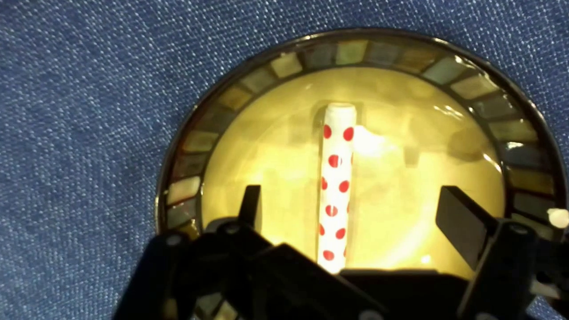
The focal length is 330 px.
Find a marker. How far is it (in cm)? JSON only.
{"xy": [336, 187], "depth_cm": 19.0}
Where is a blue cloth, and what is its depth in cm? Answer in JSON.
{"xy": [81, 111], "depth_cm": 20.5}
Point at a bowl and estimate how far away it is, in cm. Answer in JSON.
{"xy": [276, 134], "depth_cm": 18.6}
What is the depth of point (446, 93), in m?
0.16
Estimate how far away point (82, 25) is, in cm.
18.7
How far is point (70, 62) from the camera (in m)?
0.20
